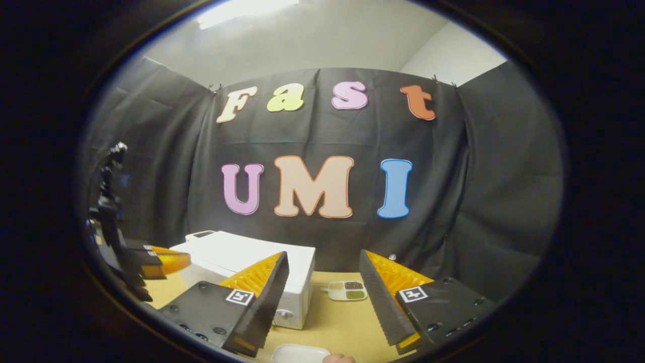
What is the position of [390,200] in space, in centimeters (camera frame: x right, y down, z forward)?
(30.2, 8.1, 68.1)

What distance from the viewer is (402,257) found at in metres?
0.663

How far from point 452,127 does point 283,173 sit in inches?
37.75

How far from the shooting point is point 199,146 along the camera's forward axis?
2.653 feet

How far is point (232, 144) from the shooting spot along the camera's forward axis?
0.786 meters

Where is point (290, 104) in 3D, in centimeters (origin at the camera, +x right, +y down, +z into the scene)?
(-18.2, -50.1, 77.3)

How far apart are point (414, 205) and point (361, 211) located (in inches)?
10.28

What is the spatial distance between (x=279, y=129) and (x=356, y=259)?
83.3 centimetres

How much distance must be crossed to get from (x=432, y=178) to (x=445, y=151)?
0.183 metres

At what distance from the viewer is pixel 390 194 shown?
0.682 m

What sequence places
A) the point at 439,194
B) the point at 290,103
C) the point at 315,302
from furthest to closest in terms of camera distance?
the point at 290,103, the point at 439,194, the point at 315,302

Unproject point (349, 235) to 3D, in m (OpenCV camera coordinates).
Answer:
(0.118, 0.263, 0.699)

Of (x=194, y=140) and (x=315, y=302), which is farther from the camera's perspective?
(x=194, y=140)

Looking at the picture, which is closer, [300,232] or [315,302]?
[315,302]

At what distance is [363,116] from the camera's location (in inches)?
28.31

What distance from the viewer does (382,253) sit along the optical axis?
67.8 centimetres

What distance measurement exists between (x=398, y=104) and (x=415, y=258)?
3.038 ft

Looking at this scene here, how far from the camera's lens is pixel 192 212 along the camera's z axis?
786mm

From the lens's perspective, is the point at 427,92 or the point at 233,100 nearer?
the point at 427,92

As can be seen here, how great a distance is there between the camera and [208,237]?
44.5 centimetres

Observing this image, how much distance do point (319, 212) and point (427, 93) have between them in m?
1.000

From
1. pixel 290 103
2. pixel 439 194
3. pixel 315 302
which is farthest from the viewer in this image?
pixel 290 103

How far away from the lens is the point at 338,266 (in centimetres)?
69.9
